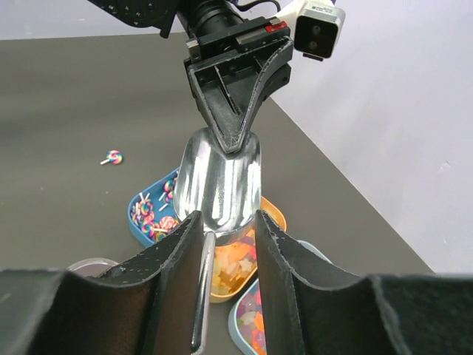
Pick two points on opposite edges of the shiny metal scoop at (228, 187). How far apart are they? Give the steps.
Real size ≈ 5.6 cm
Opposite edges: (176, 183), (260, 191)
Size in the image = √((260 − 176)² + (191 − 183)²) = 84 px
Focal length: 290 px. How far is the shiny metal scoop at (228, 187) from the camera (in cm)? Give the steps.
Depth = focal length × real size ÷ size in the image = 290 × 5.6 ÷ 84 = 19.3 cm
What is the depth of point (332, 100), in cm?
64.5
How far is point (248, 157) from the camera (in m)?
0.217
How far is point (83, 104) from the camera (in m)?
0.567
